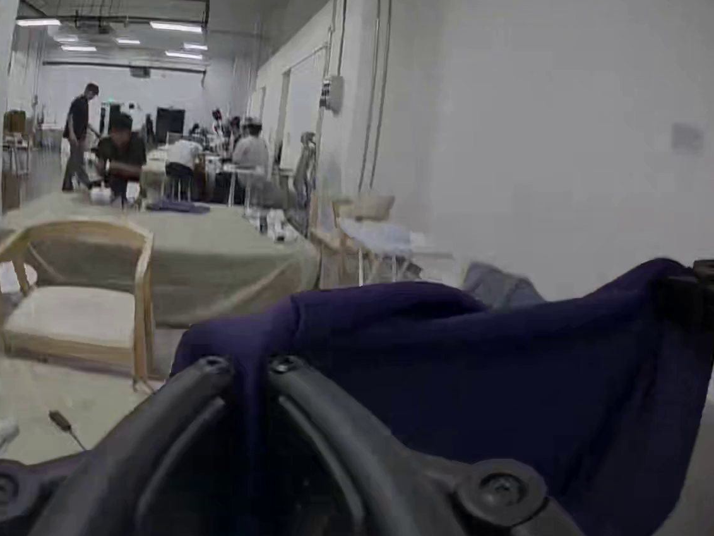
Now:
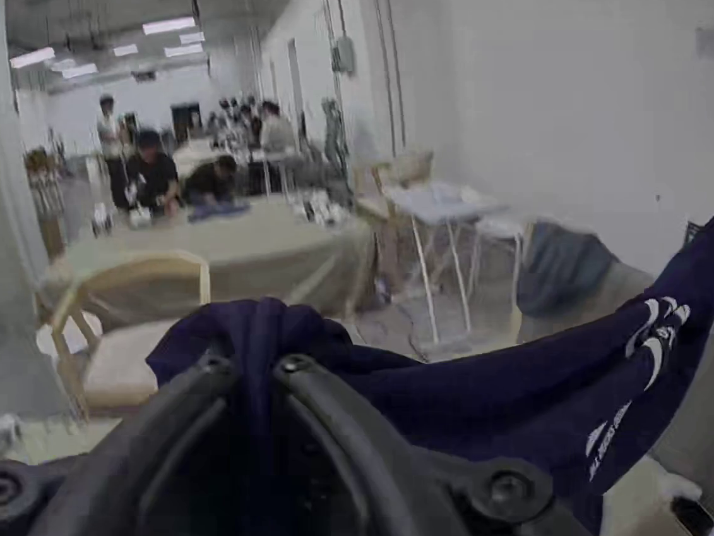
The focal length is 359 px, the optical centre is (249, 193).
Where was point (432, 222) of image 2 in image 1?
[378, 251]
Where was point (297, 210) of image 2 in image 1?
[252, 222]
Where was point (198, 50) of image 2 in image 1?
[198, 59]
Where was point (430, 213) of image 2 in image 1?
[377, 244]
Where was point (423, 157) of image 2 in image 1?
[384, 201]
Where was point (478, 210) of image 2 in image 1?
[423, 252]
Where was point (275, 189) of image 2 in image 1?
[237, 202]
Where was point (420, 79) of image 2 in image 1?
[399, 131]
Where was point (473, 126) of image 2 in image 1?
[439, 184]
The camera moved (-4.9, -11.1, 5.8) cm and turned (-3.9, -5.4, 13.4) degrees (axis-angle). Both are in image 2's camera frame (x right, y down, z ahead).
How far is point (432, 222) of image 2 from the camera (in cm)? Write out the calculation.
In image 1: (378, 251)
Lens distortion: too large to triangulate
Depth by eye: about 135.7 cm
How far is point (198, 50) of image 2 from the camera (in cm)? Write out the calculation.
In image 1: (198, 59)
Lens distortion: too large to triangulate
Depth by eye: about 680.8 cm
